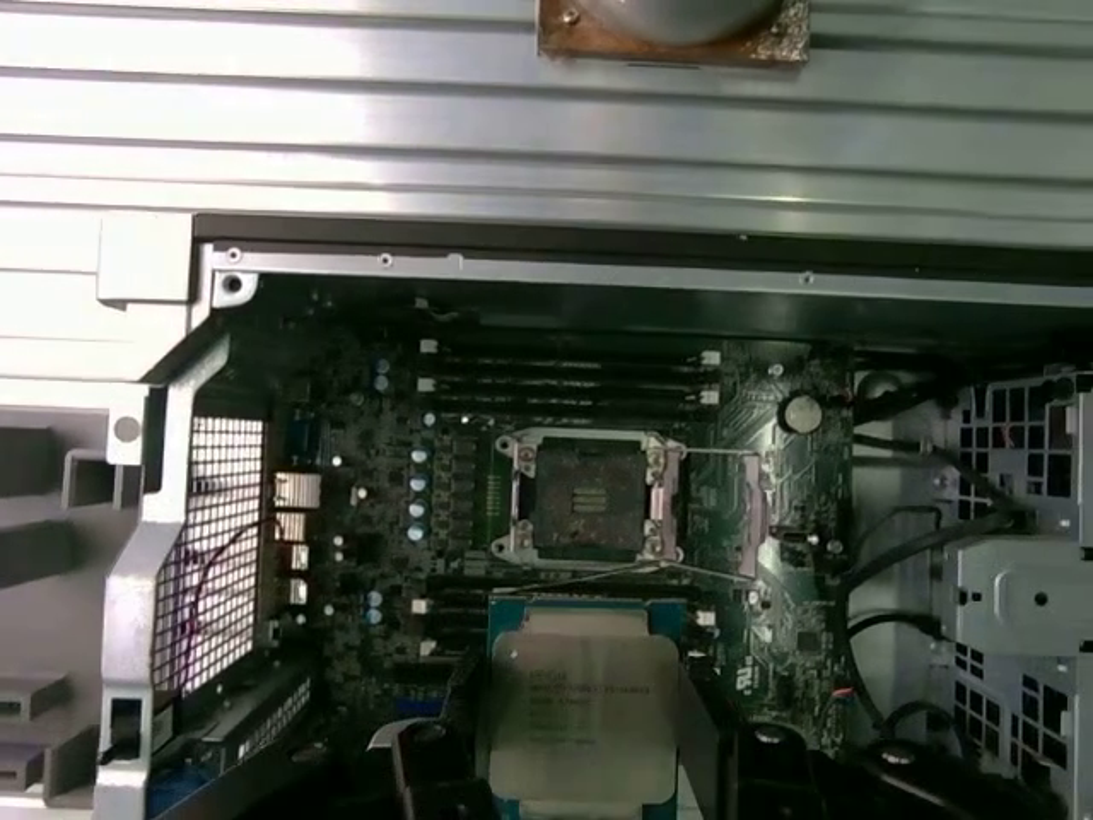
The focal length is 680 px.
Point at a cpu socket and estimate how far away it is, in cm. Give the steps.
Location: (593, 491)
Edges: (511, 496), (671, 501)
Size in the image = sqrt((671 - 511)**2 + (501 - 496)**2) = 160 px
Actual size ~ 8.6 cm
Distance from the camera = focal length * actual size / size in the image = 680 * 8.6 / 160 = 36.5 cm
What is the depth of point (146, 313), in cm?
22.2
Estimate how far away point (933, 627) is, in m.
0.37
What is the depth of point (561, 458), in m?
0.37
